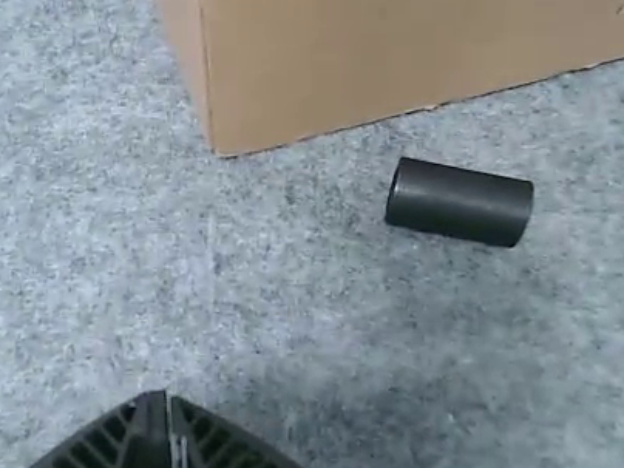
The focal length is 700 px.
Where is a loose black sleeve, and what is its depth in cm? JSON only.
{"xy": [457, 201], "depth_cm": 17.9}
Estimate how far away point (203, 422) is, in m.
0.12
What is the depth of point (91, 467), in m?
0.11
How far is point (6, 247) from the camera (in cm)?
19.8
